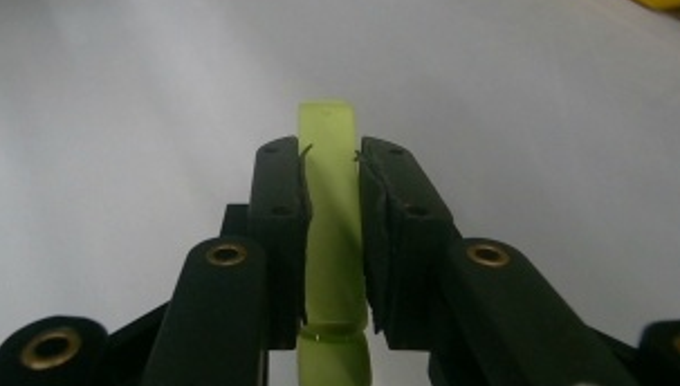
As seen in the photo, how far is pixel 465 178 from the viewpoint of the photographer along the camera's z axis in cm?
16.8

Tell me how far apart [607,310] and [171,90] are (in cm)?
16.8

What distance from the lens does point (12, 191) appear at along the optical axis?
0.169 m

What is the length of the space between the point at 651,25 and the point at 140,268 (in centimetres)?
21.4

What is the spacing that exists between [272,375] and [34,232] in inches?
3.87

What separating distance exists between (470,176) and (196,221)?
0.093m

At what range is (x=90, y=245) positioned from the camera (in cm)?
15.7

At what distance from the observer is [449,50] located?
0.652 feet

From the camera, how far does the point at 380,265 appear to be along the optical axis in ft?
0.271

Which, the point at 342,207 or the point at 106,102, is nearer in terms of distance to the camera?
the point at 342,207

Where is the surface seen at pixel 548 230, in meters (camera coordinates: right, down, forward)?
(0.064, 0.011, 0.158)

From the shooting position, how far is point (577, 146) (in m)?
0.174

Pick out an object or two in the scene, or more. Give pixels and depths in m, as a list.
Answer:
- strip (333, 236): 0.092 m

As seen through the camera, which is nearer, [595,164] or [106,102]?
[595,164]

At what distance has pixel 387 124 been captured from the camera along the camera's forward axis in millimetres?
181

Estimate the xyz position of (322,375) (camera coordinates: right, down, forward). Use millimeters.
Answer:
(-3, 32, 87)

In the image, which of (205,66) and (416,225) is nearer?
(416,225)

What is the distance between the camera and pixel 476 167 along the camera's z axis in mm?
171
